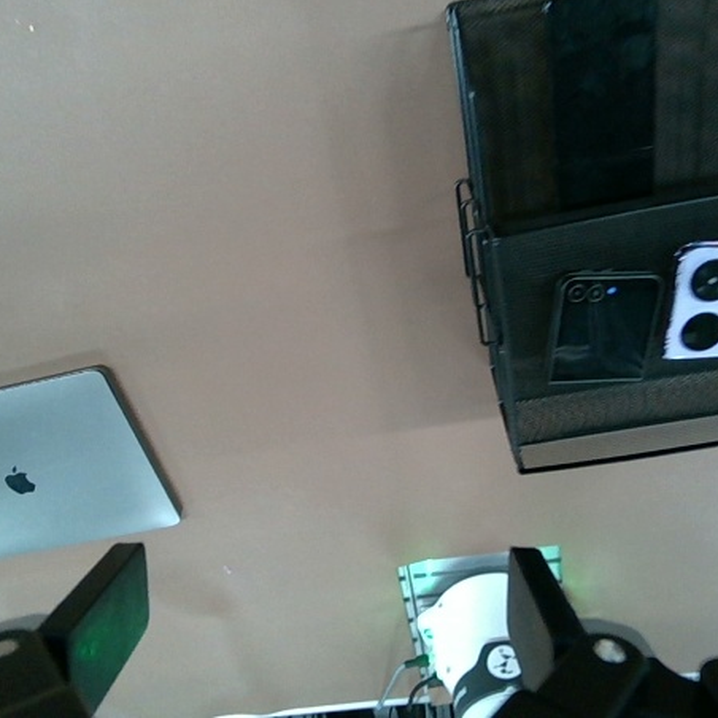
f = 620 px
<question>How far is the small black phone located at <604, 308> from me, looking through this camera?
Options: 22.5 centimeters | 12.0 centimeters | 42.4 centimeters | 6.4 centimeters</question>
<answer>42.4 centimeters</answer>
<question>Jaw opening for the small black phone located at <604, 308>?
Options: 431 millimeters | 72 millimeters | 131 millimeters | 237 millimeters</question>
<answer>72 millimeters</answer>
